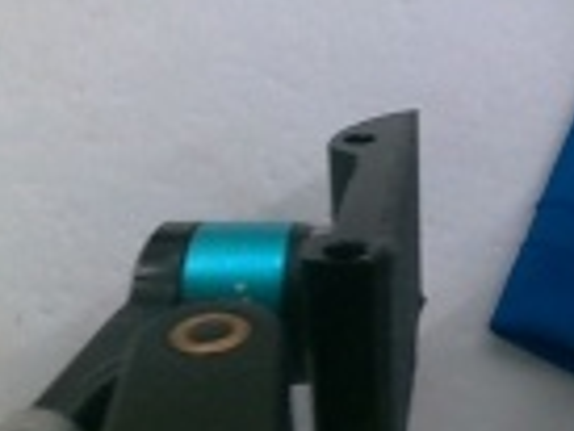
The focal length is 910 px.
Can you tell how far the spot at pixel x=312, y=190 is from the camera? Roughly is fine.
Maybe 12 cm.
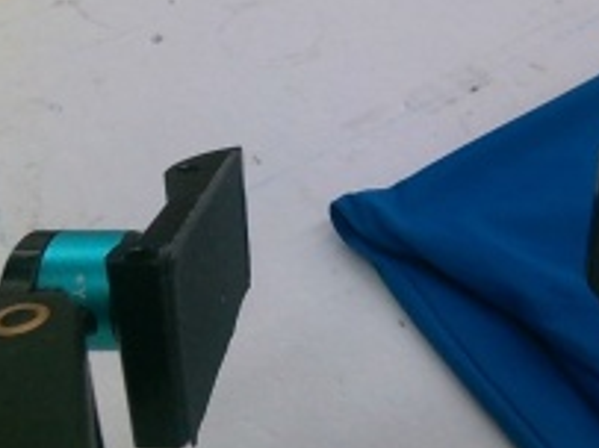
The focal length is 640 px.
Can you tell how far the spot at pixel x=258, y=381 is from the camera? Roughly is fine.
Maybe 19 cm.
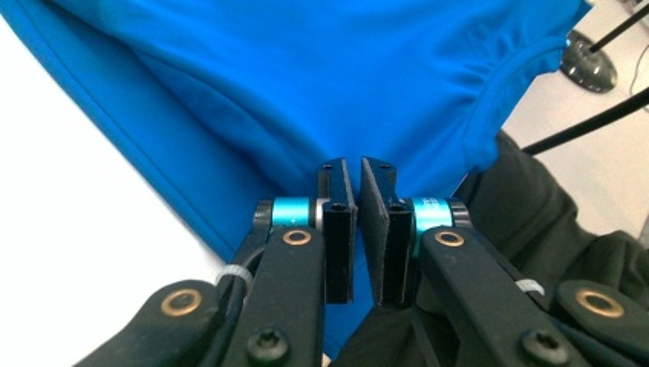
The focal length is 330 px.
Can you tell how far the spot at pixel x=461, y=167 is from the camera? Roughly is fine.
Maybe 16 cm.
